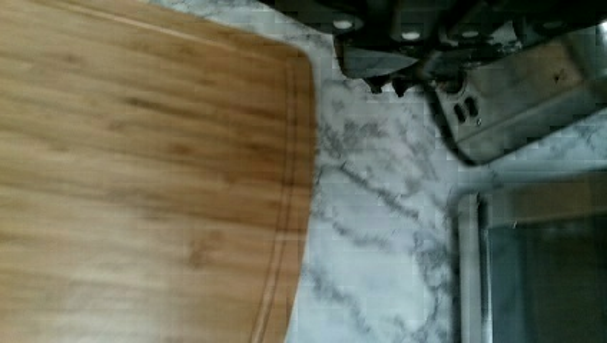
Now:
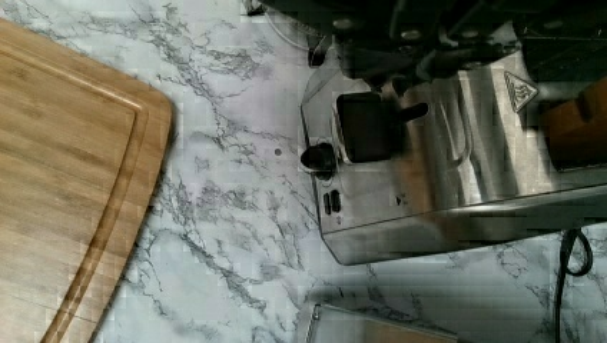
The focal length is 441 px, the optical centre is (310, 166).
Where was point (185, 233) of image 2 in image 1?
[341, 165]
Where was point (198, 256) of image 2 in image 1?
[356, 182]
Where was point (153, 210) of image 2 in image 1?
[313, 151]
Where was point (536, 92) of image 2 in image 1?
out of view
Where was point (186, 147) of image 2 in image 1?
[323, 94]
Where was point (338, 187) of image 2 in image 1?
[473, 93]
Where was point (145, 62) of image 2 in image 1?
[270, 27]
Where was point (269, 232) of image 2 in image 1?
[405, 153]
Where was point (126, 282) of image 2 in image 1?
[309, 211]
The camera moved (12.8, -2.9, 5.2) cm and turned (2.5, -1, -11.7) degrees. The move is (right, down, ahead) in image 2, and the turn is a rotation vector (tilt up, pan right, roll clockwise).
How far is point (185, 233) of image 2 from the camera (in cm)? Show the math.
Same point in image 1: (341, 165)
Lens distortion: small
Without the rotation = (341, 165) rotated by (-2.5, 1, 11.7) degrees = (346, 191)
Parallax in x = 346 - 185 = 161 px
Pixels from centre = 346 - 310 = 36 px
Depth = (focal length * move right - pixels from centre * move ahead) / parallax = (441 * 12.8 - 36 * 5.2) / 161 = (5644.8 - 187.2) / 161 = 5457.6 / 161 = 33.9 cm
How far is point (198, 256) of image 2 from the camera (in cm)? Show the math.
Same point in image 1: (356, 182)
Lens distortion: small
Without the rotation = (356, 182) rotated by (-2.5, 1, 11.7) degrees = (358, 211)
Parallax in x = 358 - 198 = 160 px
Pixels from centre = 358 - 310 = 48 px
Depth = (focal length * move right - pixels from centre * move ahead) / parallax = (441 * 12.8 - 48 * 5.2) / 160 = (5644.8 - 249.6) / 160 = 5395.2 / 160 = 33.7 cm
